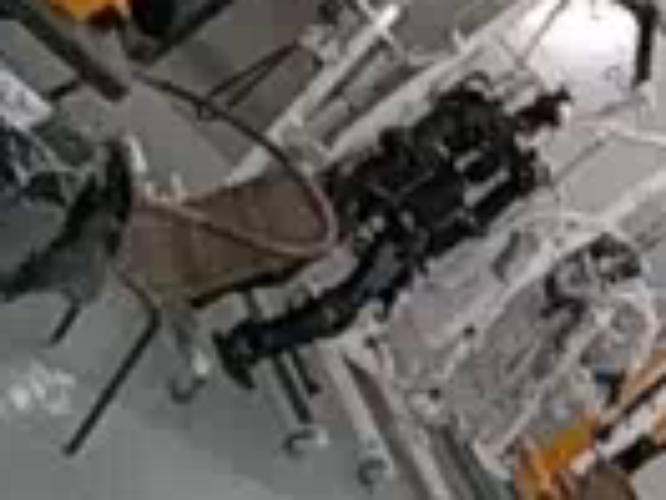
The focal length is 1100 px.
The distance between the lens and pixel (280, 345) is 354 centimeters.
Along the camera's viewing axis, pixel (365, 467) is 410 centimeters out.
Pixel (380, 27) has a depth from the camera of 377 centimeters.
